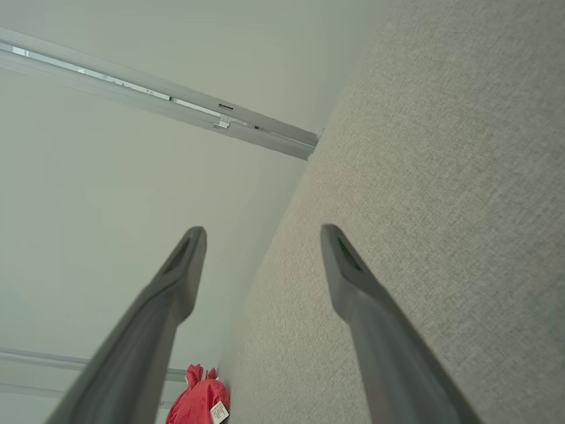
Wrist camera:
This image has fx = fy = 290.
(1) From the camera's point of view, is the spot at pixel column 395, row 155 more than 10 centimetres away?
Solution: yes
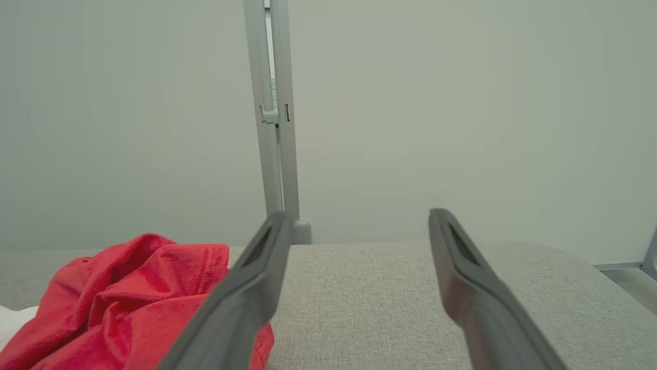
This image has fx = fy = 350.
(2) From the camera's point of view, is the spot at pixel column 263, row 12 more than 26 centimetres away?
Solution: yes
